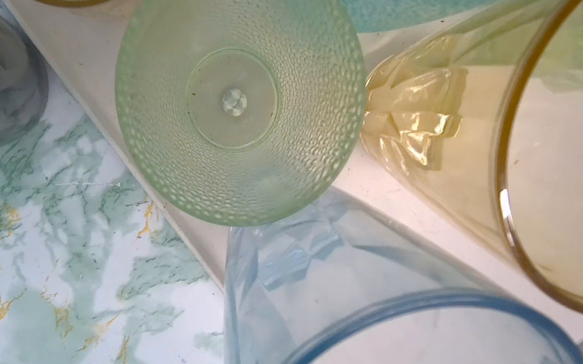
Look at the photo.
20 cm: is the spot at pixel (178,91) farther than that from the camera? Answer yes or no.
no
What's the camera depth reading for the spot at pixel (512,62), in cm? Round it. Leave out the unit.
10
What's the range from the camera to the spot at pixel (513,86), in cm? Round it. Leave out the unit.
10
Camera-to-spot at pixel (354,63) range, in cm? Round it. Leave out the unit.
13
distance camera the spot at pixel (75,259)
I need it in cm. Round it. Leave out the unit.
22
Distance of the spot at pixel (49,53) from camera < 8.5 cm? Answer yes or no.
no
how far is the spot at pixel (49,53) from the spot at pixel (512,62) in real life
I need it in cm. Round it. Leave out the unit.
20
